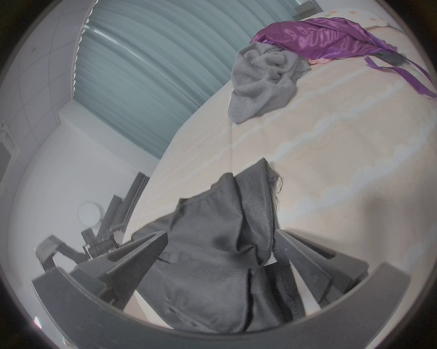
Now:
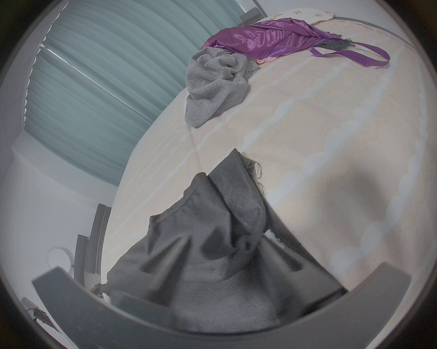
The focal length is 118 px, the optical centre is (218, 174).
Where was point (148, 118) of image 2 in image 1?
[197, 102]
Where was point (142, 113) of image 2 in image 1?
[191, 97]
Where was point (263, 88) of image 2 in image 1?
[309, 95]
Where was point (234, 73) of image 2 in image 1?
[281, 74]
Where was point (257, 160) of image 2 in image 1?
[282, 174]
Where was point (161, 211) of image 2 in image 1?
[190, 196]
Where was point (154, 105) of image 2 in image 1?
[203, 90]
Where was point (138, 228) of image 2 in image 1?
[168, 203]
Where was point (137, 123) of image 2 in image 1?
[184, 106]
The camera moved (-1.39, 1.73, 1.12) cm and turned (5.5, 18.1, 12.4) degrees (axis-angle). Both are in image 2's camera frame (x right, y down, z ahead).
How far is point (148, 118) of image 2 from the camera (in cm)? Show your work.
In image 1: (197, 102)
Lens distortion: too large to triangulate
Depth by eye ≈ 126.9 cm
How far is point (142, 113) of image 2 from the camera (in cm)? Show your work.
In image 1: (191, 97)
Lens distortion: too large to triangulate
Depth by eye ≈ 120.3 cm
